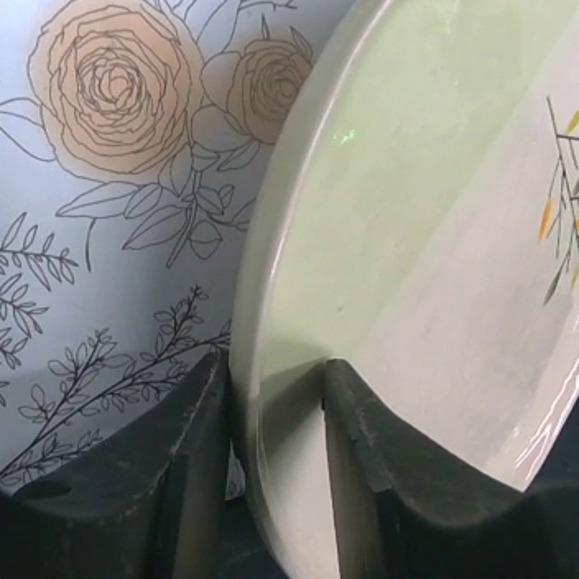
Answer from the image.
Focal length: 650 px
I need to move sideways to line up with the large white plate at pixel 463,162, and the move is 5.0 centimeters to the right.
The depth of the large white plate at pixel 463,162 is 17.6 centimeters.
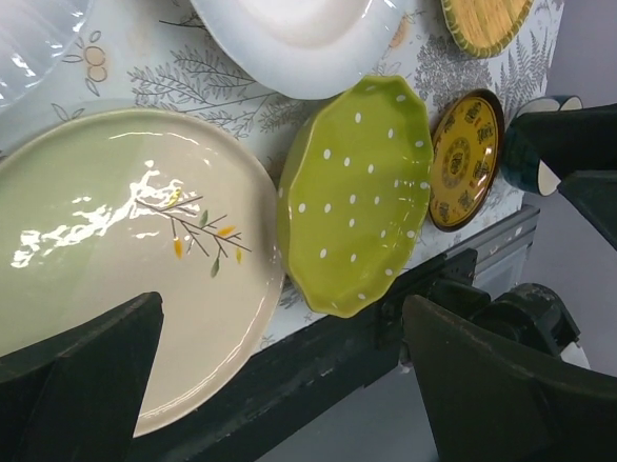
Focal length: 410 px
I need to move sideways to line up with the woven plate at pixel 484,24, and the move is 18.6 centimeters to the right.
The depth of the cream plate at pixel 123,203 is 22.9 centimeters.
